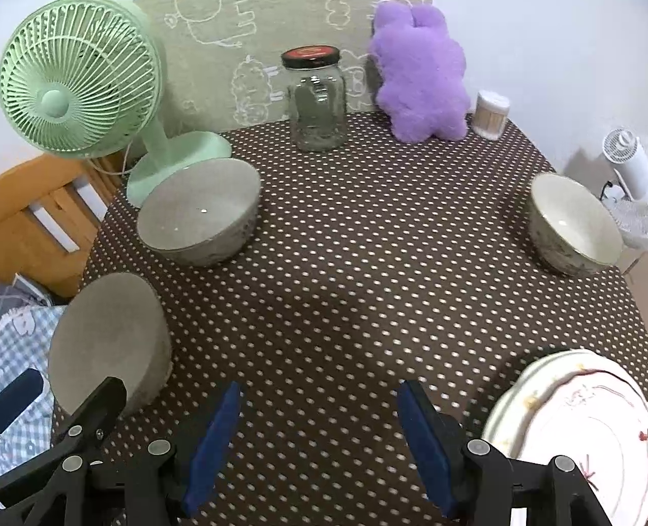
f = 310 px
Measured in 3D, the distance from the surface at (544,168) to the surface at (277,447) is 51.0 cm.
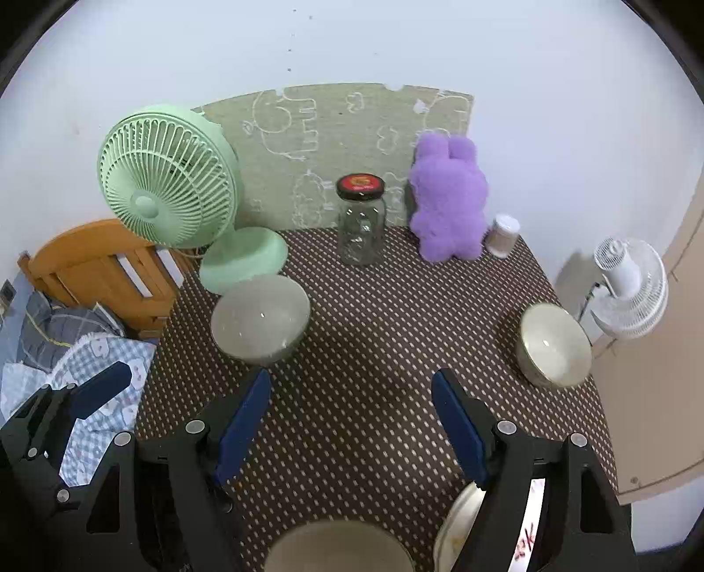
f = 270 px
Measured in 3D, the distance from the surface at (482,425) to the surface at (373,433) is 23.2 cm.
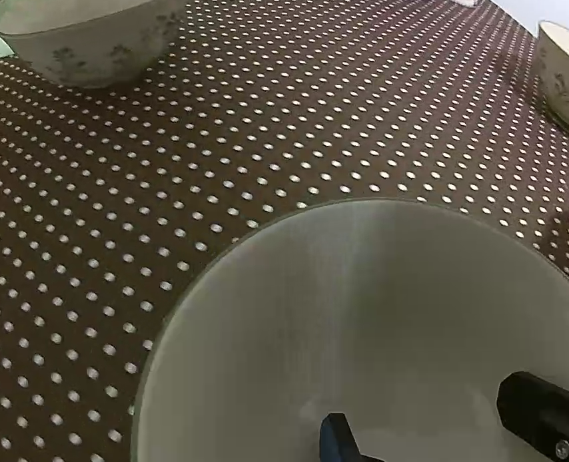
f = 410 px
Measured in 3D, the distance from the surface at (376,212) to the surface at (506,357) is 5.9 cm.
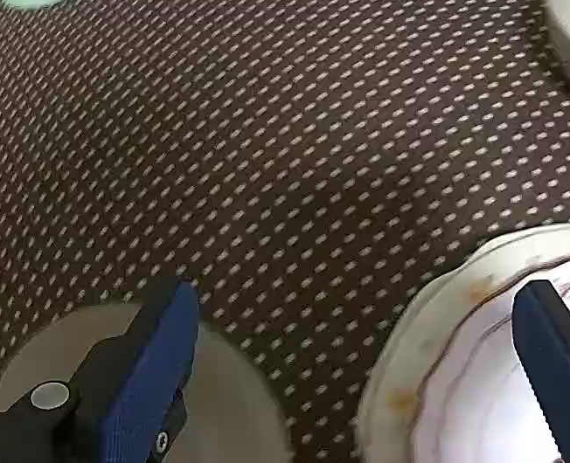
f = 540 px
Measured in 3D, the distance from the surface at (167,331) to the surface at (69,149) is 29.5 cm.
